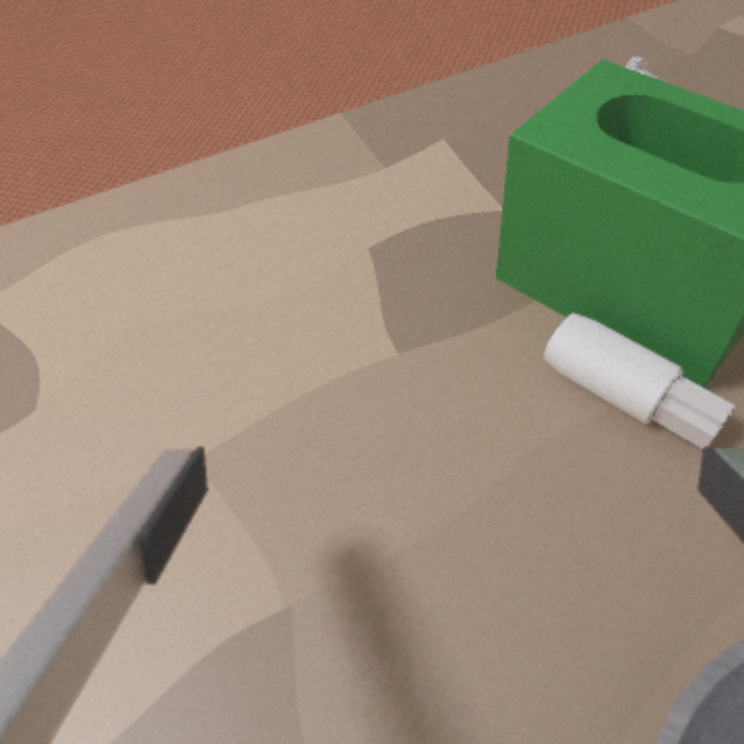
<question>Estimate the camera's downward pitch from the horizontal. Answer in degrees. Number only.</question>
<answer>53</answer>
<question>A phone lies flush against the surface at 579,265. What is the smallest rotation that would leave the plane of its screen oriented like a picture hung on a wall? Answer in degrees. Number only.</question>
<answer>0</answer>
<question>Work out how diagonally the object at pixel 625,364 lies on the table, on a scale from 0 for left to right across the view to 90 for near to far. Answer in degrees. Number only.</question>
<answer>42</answer>
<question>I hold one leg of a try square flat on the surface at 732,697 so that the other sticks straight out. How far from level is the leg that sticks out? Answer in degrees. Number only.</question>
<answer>26</answer>
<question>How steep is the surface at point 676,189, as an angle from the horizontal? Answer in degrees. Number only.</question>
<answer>0</answer>
